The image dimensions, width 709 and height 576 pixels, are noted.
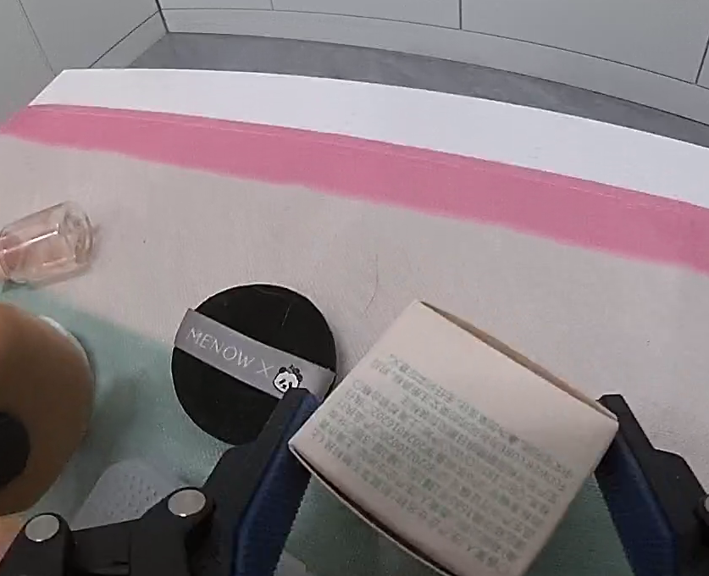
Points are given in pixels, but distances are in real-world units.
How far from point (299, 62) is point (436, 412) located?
111.0cm

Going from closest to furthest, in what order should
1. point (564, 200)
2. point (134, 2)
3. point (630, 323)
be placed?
point (630, 323) → point (564, 200) → point (134, 2)

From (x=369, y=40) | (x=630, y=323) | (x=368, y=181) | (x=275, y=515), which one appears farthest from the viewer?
(x=369, y=40)

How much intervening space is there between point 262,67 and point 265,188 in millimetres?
1001

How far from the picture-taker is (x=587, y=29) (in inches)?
30.45

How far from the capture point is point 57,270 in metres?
0.202

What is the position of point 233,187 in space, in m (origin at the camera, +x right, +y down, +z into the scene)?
(-0.051, -0.041, 0.211)

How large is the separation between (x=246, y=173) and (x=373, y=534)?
0.150 metres

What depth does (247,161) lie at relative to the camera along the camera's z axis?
21.8 cm

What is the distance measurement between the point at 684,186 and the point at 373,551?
6.76 inches

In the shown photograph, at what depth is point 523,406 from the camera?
0.307ft

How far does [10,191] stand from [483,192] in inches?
10.11

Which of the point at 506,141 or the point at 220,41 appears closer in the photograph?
the point at 506,141

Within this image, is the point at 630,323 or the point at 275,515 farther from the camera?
the point at 630,323

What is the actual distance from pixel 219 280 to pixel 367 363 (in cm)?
9.8

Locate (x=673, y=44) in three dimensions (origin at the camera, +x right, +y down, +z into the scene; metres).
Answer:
(0.532, -0.422, 0.700)

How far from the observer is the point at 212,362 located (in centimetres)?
15.2

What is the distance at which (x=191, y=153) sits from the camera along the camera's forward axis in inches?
9.02

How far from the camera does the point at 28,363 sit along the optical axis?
11.6cm

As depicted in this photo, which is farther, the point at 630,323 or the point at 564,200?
the point at 564,200

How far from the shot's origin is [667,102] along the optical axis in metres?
0.798

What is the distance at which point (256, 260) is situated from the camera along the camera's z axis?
0.188m

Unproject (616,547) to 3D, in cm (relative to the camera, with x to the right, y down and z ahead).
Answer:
(6.6, 7.0, 11.3)
